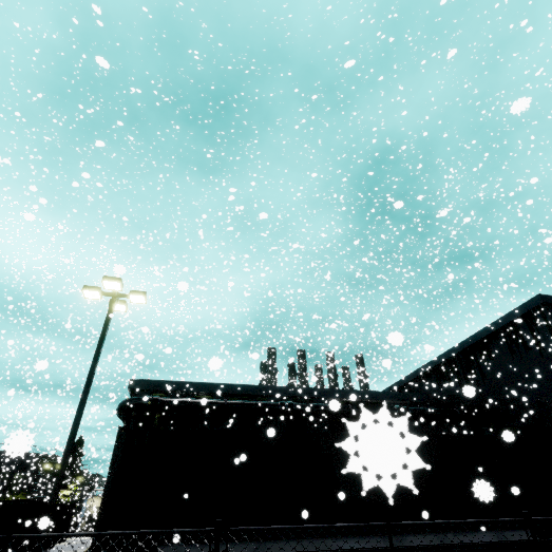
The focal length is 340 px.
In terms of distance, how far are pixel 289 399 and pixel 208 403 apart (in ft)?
22.3

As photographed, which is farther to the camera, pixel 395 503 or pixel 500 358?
pixel 500 358

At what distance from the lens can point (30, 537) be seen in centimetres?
347

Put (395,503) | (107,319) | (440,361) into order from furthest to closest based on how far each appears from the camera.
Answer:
(440,361)
(107,319)
(395,503)

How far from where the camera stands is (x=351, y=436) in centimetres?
67

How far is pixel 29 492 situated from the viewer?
57.7 metres

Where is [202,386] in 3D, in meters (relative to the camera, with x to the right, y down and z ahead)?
(-5.71, 8.50, 26.28)

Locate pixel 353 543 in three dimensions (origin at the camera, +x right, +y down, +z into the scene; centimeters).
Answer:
(189, 657, 855)

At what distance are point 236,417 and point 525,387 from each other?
23.6 m

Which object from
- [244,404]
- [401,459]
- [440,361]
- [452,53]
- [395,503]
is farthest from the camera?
[440,361]

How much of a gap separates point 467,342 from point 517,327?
193 inches

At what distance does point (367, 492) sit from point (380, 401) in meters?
21.9

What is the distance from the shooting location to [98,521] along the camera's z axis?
7752mm

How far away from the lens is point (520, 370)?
93.7ft

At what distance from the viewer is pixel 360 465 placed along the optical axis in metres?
0.64

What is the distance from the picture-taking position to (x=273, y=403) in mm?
26294

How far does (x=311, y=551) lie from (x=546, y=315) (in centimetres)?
2740

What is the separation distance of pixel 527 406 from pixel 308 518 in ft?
90.7

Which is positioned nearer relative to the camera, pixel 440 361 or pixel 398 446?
pixel 398 446

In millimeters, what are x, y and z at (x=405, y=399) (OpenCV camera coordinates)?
(11254, 10725, 29745)

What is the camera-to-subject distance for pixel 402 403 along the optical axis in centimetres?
3022

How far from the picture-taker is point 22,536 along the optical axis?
347cm
